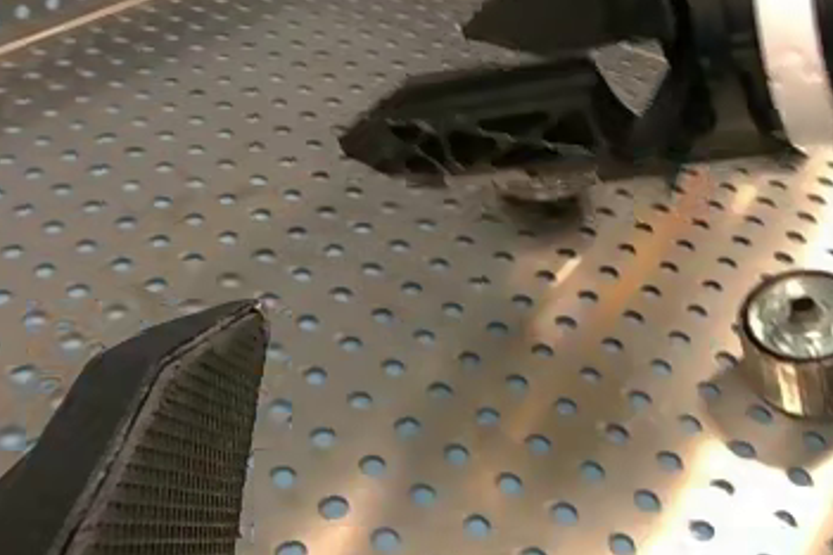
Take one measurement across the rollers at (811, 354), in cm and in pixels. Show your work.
Real size ≈ 4.0 cm
Edges: (798, 272), (821, 415)
Size in the image = √((821 - 798)² + (415 - 272)²) = 145 px
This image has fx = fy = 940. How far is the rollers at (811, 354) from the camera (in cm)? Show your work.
Distance from the camera = focal length × real size / size in the image = 940 × 4.0 / 145 = 25.9 cm
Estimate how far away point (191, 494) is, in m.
0.082
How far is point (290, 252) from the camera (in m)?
0.297
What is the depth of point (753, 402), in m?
0.265
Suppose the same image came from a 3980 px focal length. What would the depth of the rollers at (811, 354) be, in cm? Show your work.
Distance from the camera = focal length × real size / size in the image = 3980 × 4.0 / 145 = 109.8 cm
